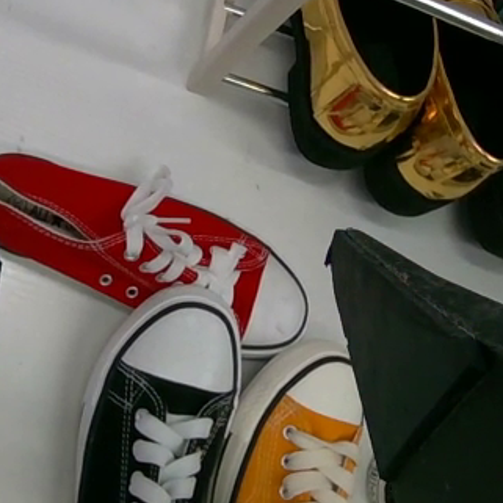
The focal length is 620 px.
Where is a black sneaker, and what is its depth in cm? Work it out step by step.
Position in the image: (163, 383)
Opposite edges: (83, 406), (226, 427)
Size in pixels = √((226 − 83)² + (427 − 406)²) = 145 px
Real size ≈ 8.7 cm
Depth = focal length × real size / size in pixels = 620 × 8.7 / 145 = 37.2 cm
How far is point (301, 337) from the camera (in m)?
0.464
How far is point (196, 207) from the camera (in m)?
0.429
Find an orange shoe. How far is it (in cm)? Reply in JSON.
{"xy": [289, 461], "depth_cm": 38.0}
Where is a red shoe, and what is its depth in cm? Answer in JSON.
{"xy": [94, 227], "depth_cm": 37.8}
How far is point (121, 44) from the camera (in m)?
0.469
